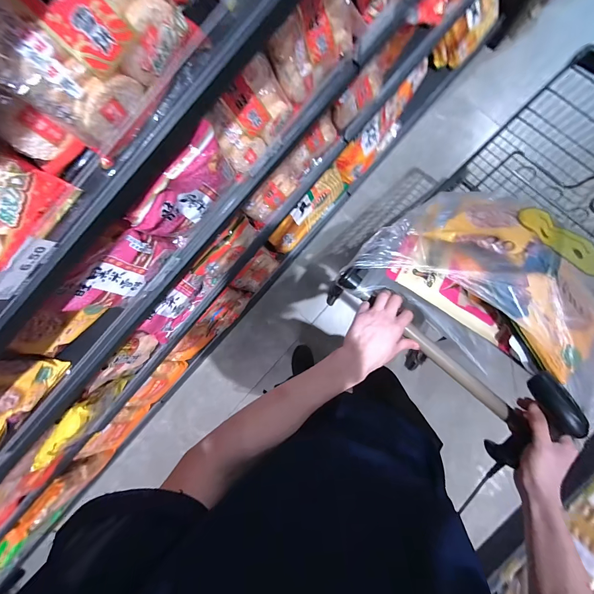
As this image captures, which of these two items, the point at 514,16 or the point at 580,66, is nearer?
the point at 580,66

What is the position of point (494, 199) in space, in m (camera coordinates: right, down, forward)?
(0.383, -0.190, 0.587)

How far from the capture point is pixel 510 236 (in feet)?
1.660

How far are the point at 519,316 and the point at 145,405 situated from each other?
4.563 feet

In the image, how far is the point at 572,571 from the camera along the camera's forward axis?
363mm

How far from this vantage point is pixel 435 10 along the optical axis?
0.637 metres

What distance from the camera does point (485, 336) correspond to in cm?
53.9

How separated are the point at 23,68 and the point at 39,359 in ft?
1.970

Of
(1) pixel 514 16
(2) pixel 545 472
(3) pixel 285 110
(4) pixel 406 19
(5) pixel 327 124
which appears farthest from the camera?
(1) pixel 514 16

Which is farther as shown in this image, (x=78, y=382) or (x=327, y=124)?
(x=327, y=124)

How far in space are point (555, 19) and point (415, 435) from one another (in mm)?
1780

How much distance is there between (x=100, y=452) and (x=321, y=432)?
134.7cm

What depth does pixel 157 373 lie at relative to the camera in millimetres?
1222

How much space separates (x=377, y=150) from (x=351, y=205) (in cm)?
27.3

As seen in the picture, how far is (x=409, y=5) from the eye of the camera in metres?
0.602

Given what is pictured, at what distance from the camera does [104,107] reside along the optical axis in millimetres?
288

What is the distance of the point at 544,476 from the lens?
1.375 ft

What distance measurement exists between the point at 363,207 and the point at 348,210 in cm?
8.6

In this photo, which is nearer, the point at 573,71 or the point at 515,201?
the point at 515,201

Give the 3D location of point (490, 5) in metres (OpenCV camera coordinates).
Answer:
(0.703, -1.062, 1.099)

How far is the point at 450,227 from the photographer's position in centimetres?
55.4

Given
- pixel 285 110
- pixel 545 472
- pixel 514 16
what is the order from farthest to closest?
1. pixel 514 16
2. pixel 285 110
3. pixel 545 472

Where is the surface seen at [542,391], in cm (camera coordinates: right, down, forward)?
(36.8, 14.2, 45.2)
